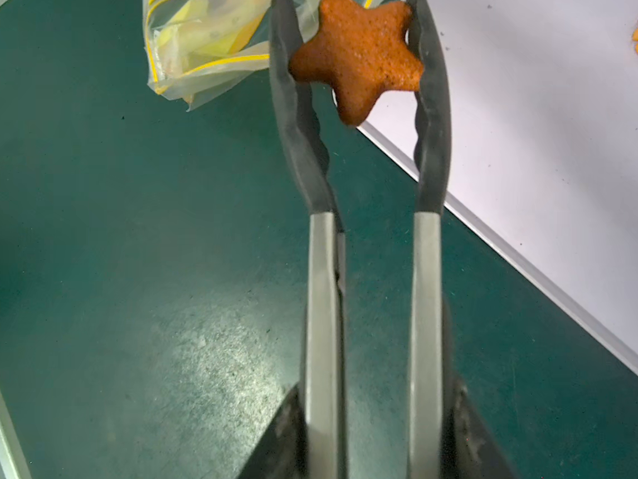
At what distance from the camera does the dark brown star cookie @ (360, 49) appear? Reply in plain English.

0.112 m from the camera.

Between pixel (294, 414) and pixel (584, 306), which is further from where the shot was taken? Reply in plain English.

pixel (584, 306)

How far into the scene is pixel (419, 412), counting from the camera? Reply in plain English.

Estimated at 0.075 m.

